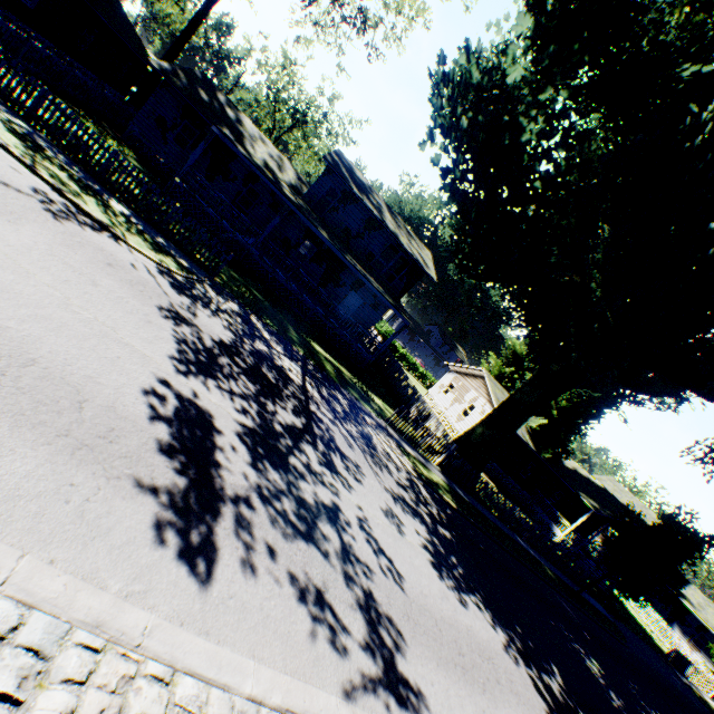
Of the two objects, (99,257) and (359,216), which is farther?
(359,216)

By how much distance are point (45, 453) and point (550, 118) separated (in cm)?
1716

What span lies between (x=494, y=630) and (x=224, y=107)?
3124 cm

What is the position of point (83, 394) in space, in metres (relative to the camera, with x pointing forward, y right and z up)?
(5.22, -4.00, -0.55)

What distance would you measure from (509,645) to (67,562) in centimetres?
1077

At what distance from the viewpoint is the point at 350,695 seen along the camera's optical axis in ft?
15.7

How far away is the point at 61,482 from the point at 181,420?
2.39 m

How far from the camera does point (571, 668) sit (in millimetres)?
11664

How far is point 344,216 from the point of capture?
25.2m

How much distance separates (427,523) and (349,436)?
380 cm

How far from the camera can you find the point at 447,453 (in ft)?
60.9

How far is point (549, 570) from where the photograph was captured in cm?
2023

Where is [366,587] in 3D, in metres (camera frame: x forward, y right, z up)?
(6.79, 0.18, -4.38)

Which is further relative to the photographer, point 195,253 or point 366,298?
point 366,298

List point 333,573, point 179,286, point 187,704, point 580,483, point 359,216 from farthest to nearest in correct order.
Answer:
point 580,483, point 359,216, point 179,286, point 333,573, point 187,704

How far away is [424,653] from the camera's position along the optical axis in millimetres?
6609

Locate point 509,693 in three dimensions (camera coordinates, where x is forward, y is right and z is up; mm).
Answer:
(7738, 3301, -7291)

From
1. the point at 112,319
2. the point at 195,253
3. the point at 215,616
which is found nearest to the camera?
the point at 215,616

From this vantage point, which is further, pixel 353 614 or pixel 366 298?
pixel 366 298

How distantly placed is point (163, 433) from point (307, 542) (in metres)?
3.17

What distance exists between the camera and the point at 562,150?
39.3 feet

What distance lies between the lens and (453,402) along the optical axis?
36312 millimetres

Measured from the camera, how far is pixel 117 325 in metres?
7.14
